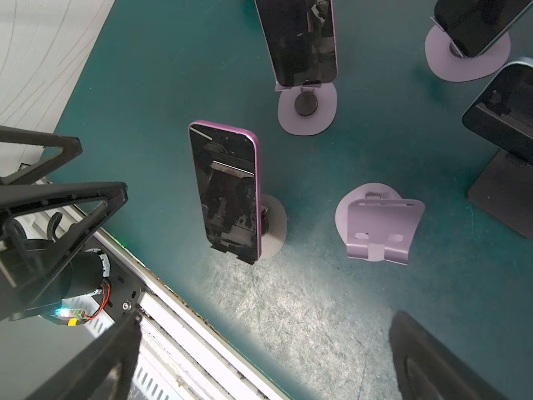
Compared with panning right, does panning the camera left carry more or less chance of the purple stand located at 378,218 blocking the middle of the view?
less

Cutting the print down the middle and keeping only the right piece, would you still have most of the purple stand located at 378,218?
yes

